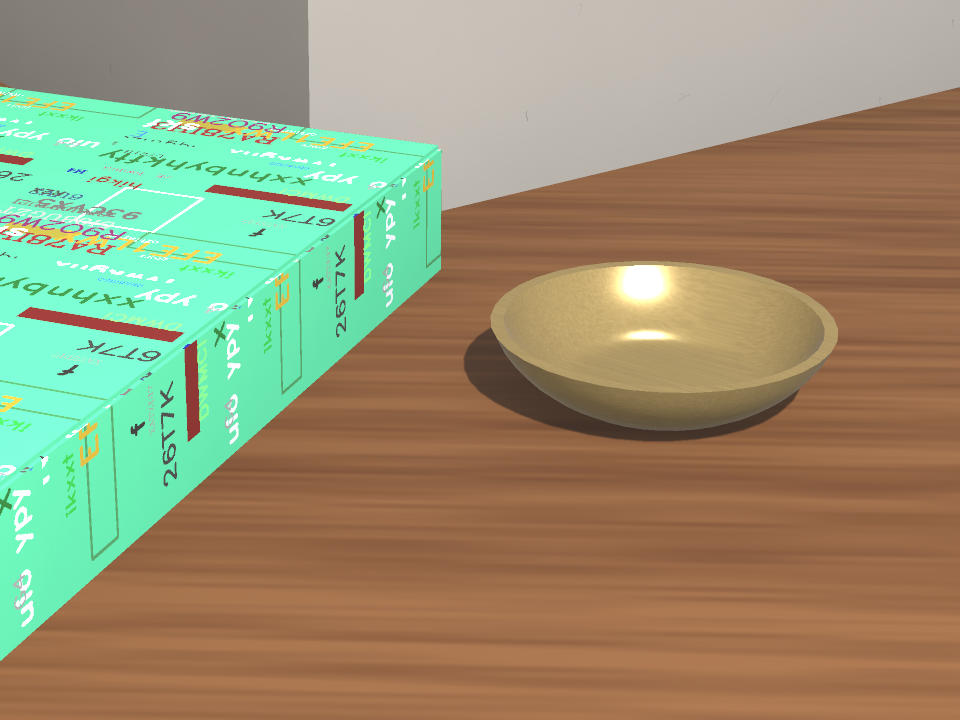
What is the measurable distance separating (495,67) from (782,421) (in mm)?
165

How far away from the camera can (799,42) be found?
0.729 m

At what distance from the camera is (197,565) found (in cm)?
47.4

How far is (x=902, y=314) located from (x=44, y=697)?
26.0cm

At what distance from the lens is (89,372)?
47.6 centimetres

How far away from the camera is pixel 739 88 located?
72.0 cm

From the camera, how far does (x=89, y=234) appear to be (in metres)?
0.548

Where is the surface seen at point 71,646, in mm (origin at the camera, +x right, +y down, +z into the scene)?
(-75, 53, 444)

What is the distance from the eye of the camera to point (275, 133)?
2.027 ft

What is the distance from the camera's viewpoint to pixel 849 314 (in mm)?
599

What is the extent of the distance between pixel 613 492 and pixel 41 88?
314 millimetres

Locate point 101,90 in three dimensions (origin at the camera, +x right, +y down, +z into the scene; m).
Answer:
(-0.112, -0.080, 0.717)

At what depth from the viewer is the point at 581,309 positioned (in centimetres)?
57.1

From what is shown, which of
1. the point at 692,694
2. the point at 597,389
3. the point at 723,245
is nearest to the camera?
the point at 692,694

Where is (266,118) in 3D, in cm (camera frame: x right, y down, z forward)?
(-5.7, -6.4, 64.5)

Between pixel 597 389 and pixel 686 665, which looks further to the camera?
pixel 597 389

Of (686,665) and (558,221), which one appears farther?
(558,221)

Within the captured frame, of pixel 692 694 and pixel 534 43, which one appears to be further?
pixel 534 43

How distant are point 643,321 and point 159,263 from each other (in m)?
0.118

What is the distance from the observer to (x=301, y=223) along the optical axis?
55.6cm

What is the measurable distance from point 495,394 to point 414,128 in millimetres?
123

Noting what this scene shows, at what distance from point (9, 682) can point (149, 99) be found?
0.966ft

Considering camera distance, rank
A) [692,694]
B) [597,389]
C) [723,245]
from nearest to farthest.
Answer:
[692,694] → [597,389] → [723,245]
